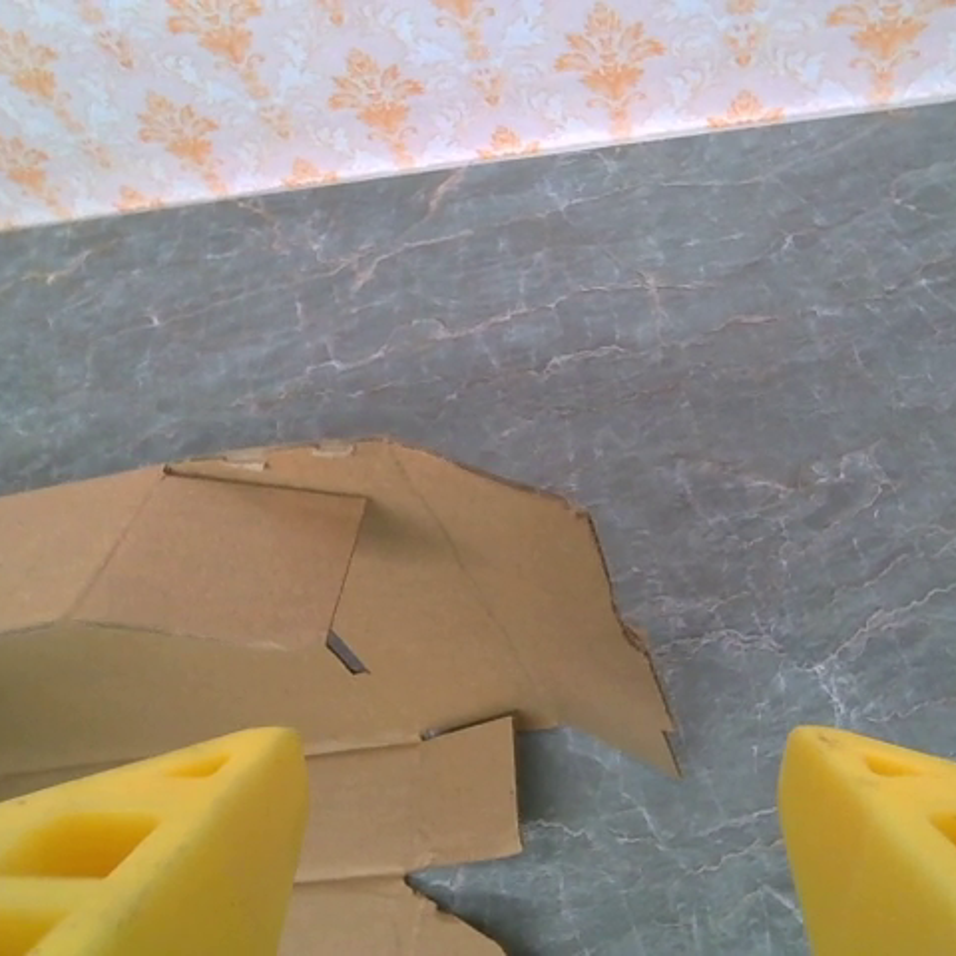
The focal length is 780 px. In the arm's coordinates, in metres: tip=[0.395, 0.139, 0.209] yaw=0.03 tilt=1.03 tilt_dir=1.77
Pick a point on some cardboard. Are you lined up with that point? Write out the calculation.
Cardboard: at (383, 598)
Spot straight below the gripper: (703, 881)
Error right in the image ~ -0.074 m
Error up in the image ~ 0.067 m
Image right, in the arm's axes = (cos(yaw), sin(yaw)) = (cos(0.03), sin(0.03)) = (1.000, 0.030)
Image up, in the arm's axes = (-sin(yaw), cos(yaw)) = (-0.030, 1.000)
Move = error right * image right + error up * image up = -0.074 * (1.000, 0.030) + 0.067 * (-0.030, 1.000) = (-0.076, 0.065) m
Target = tip + move = (0.395, 0.139) + (-0.076, 0.065) = (0.319, 0.204) m
Distance to move = sqrt((-0.076)**2 + 0.065**2) = 0.100 m
Lined up (within 0.02 m)? 0.100 >= 0.02, so no
